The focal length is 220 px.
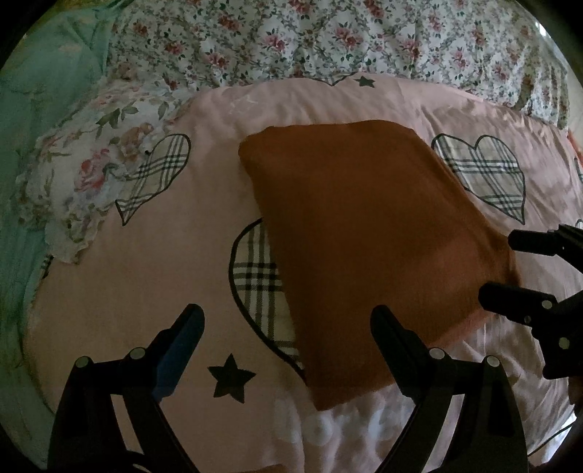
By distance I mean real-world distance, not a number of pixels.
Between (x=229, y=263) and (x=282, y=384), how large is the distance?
13.6 cm

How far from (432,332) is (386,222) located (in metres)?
0.112

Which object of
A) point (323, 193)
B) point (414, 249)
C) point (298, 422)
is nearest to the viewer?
point (298, 422)

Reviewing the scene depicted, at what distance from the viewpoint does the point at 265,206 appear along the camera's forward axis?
23.8 cm

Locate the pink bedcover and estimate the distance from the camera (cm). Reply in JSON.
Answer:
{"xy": [153, 277], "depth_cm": 24.3}

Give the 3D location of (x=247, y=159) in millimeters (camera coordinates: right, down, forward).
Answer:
(-49, -106, 264)

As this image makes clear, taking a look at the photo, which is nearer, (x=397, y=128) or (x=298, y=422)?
(x=298, y=422)

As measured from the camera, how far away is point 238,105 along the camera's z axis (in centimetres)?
36.7

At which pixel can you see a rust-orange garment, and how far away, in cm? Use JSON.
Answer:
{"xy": [364, 233], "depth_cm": 20.3}

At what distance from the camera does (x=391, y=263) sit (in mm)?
184

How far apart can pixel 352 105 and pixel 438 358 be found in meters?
0.396

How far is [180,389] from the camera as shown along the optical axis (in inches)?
6.85

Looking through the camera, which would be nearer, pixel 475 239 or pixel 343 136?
pixel 475 239

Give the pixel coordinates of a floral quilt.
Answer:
(328,40)

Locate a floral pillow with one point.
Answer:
[91,175]

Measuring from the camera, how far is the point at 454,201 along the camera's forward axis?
7.78 inches

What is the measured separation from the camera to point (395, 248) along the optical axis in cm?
19.0

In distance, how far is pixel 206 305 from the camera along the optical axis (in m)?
0.218

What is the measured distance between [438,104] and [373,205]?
36.1cm

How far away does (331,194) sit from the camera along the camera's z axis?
0.752ft

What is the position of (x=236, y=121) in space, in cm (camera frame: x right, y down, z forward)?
(-9.1, -21.8, 34.8)
